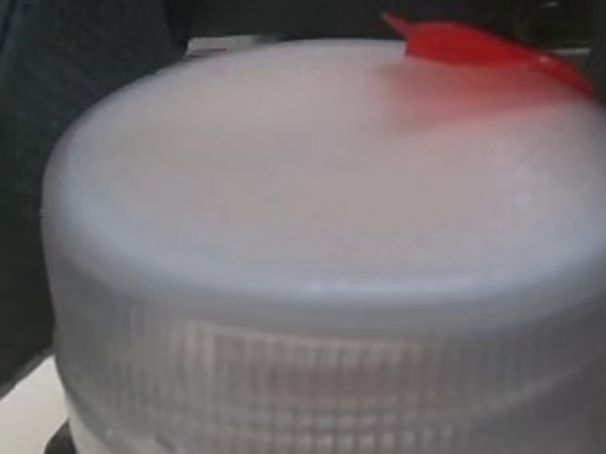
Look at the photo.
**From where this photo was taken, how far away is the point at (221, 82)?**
6.0 cm.

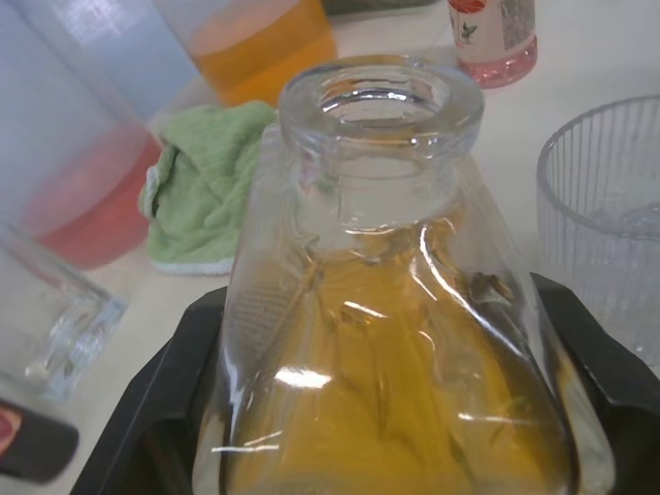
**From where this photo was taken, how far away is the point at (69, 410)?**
31.3 cm.

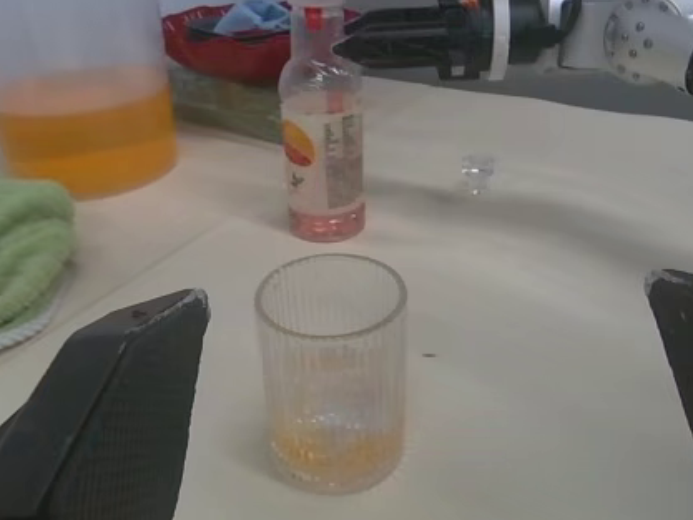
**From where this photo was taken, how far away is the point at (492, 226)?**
53.4 cm.

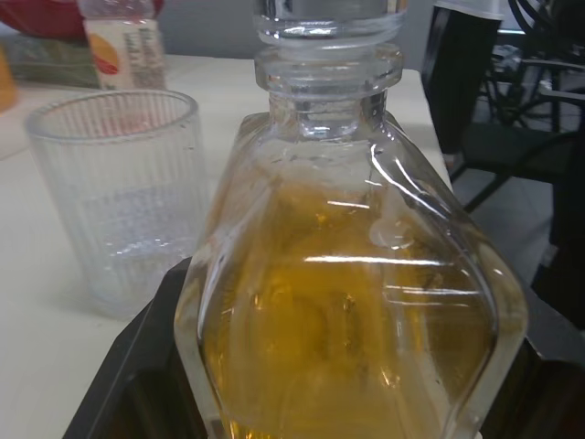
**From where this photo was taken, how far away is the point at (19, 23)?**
46.2 cm.

